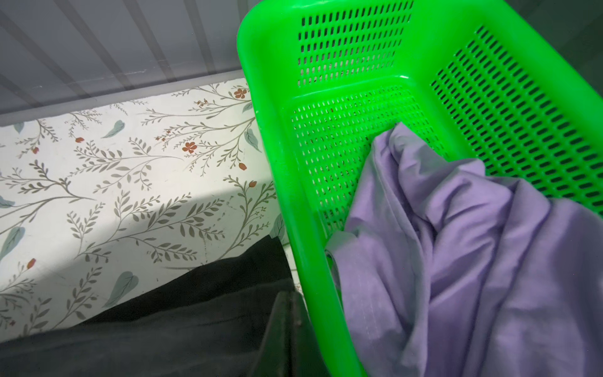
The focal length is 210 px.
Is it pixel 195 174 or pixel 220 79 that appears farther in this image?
pixel 220 79

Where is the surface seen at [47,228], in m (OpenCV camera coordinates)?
(-0.239, 0.041, 0.207)

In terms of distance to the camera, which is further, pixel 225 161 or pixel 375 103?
pixel 375 103

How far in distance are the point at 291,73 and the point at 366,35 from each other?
0.093 m

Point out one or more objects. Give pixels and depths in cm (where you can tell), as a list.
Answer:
- black cloth (164, 325)
- bright green perforated basket (277, 131): 14.2 cm
- lavender t-shirt (457, 261): 16.5 cm

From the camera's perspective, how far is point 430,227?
184 mm

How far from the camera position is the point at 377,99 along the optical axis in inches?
11.00

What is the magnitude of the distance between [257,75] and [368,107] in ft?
0.556

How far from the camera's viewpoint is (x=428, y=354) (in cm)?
14.3

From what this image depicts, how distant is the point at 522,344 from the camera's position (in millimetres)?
123

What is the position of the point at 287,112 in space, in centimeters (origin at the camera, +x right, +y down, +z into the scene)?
(-0.5, -8.3, 26.4)

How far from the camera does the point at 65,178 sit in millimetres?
225

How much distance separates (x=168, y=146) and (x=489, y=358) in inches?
12.53

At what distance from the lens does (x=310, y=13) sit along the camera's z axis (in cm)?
20.4

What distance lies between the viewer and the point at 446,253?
0.548 ft

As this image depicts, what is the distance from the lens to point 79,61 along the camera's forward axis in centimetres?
24.8

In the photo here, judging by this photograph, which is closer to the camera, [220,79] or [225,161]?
[225,161]

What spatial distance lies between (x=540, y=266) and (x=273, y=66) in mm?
269
